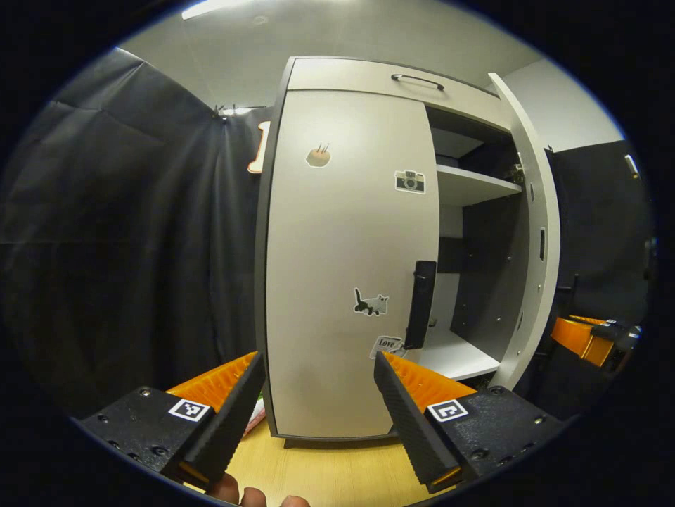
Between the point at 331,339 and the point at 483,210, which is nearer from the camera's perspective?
the point at 331,339

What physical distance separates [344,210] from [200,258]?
0.733 m

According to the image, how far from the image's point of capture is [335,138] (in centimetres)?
30.1

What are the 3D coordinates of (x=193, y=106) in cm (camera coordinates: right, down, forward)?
(-61.3, -74.3, 62.6)

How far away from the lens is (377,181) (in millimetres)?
309

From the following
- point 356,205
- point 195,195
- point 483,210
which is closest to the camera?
point 356,205

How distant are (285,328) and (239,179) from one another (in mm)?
834

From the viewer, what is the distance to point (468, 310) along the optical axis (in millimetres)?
555

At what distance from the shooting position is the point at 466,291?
0.580 metres

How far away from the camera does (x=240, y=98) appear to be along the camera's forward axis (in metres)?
0.934

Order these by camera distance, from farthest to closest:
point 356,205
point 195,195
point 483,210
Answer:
1. point 195,195
2. point 483,210
3. point 356,205

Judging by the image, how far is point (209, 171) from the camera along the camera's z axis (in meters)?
0.799

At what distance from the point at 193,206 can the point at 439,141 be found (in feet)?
2.913

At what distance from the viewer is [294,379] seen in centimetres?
31.9

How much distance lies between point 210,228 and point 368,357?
2.762ft

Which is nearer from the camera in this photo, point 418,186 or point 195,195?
point 418,186

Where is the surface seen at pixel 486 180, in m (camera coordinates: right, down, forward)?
(0.305, -0.166, 0.360)

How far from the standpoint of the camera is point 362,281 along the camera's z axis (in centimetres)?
31.5

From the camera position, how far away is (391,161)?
30.9 cm

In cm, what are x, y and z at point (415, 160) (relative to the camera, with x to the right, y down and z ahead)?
(12.6, -16.4, 31.2)

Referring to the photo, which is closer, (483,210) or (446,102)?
(446,102)

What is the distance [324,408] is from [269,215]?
399mm

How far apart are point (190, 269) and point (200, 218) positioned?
0.233 metres
